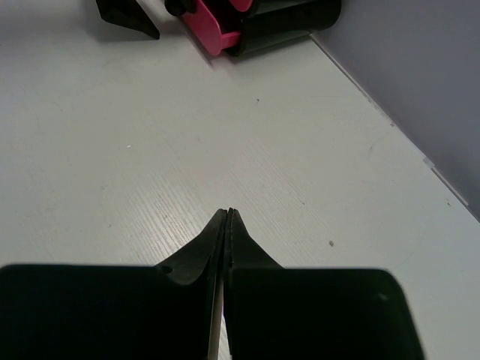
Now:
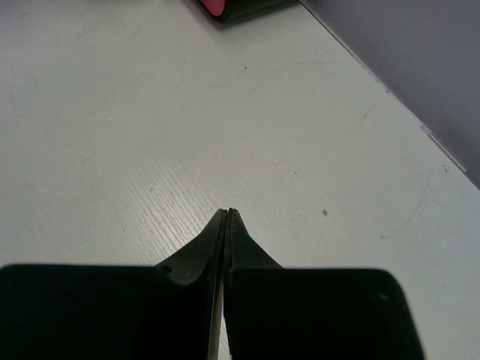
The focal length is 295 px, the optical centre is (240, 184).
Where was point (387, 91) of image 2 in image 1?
[392, 124]
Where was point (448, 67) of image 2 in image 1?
[450, 106]
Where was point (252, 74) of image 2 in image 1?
[264, 106]
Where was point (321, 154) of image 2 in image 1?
[328, 186]
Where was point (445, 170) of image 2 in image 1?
[448, 204]
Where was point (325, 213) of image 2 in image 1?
[331, 244]
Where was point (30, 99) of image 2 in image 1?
[55, 126]
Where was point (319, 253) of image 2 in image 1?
hidden
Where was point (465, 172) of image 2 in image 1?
[467, 205]
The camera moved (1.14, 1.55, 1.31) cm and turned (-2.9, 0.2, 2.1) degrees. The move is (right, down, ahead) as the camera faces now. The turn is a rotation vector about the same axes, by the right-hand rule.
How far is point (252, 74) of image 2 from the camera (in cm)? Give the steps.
Match in image 1: (264, 106)
Lens distortion: small
With the camera's turn undone = (264, 106) rotated by (2.9, -0.2, -2.1) degrees = (260, 89)
Parallax in y = 89 - 74 = 15 px
Pixels from centre = 89 - 184 = -95 px
Depth = (focal length * move down - pixels from centre * move ahead) / parallax = (295 * 1.55 - (-95) * 1.31) / 15 = (457.25 - (-124.45)) / 15 = 581.7 / 15 = 38.8 cm
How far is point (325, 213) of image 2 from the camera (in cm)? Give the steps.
Match in image 1: (331, 244)
Lens distortion: small
With the camera's turn undone = (331, 244) rotated by (2.9, -0.2, -2.1) degrees = (331, 225)
Parallax in y = 225 - 213 = 12 px
Pixels from centre = 225 - 184 = 41 px
Depth = (focal length * move down - pixels from centre * move ahead) / parallax = (295 * 1.55 - 41 * 1.31) / 12 = (457.25 - 53.71) / 12 = 403.54 / 12 = 33.6 cm
